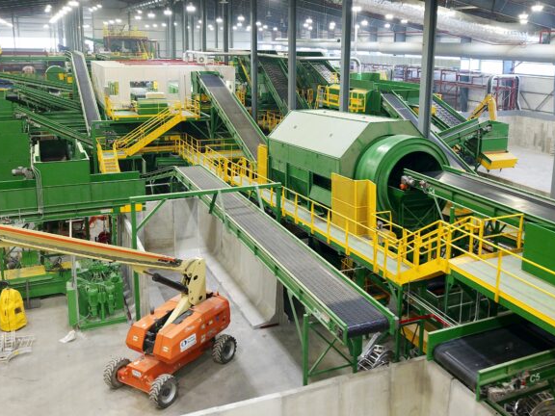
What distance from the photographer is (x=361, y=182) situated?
1387 centimetres

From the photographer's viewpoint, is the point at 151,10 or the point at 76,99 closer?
the point at 76,99

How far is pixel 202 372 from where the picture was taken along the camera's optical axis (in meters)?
12.9

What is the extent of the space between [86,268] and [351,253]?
300 inches

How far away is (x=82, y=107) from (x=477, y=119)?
20.6m

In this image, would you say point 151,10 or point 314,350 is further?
point 151,10

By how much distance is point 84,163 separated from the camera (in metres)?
16.9

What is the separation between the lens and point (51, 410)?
11537 millimetres

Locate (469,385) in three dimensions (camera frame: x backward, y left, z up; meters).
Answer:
(-8.87, -2.97, -2.75)

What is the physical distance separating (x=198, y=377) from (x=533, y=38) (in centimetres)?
3032

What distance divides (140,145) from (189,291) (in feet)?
47.3

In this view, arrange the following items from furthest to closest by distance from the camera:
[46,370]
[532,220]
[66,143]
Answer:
[66,143]
[46,370]
[532,220]

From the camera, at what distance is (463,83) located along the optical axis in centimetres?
4335

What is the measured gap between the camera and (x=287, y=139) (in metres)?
17.7

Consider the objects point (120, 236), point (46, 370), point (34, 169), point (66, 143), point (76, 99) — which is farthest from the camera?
point (76, 99)

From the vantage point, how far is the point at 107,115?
97.1ft

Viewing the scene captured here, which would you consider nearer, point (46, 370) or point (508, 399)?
point (508, 399)

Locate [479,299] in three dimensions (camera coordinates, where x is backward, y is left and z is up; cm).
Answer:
(-1101, -388, -175)

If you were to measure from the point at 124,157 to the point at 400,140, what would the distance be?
1519 cm

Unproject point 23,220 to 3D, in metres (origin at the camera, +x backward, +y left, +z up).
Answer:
(-16.48, 6.96, -0.33)

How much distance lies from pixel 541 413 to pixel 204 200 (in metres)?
10.0

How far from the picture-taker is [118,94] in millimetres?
29158

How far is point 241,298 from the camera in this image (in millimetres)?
16822
